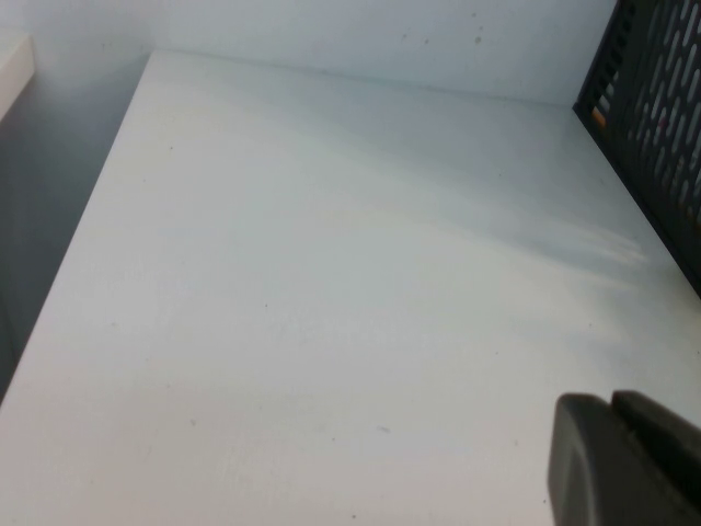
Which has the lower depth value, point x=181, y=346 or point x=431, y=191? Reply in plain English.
Point x=181, y=346 is nearer.

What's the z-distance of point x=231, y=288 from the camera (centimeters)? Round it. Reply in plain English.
34 cm from the camera.

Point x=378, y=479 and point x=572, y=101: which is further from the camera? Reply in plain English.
Point x=572, y=101, by depth.

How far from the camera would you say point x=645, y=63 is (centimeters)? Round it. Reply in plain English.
That's 50 cm.

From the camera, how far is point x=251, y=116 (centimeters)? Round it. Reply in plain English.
Close to 49 cm.

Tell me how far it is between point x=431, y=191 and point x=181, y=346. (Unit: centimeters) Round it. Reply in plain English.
About 22 cm.

